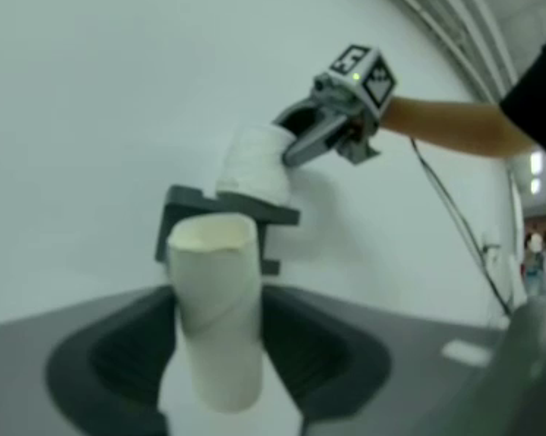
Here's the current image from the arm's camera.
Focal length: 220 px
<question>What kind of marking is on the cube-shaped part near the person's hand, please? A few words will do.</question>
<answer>Black-and-white square marker patterns</answer>
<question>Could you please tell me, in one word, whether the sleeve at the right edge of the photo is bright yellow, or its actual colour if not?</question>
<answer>Black</answer>
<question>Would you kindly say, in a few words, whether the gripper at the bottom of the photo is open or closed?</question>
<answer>Partly open, around a white object</answer>
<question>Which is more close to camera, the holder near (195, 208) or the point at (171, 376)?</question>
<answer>The holder near (195, 208).</answer>
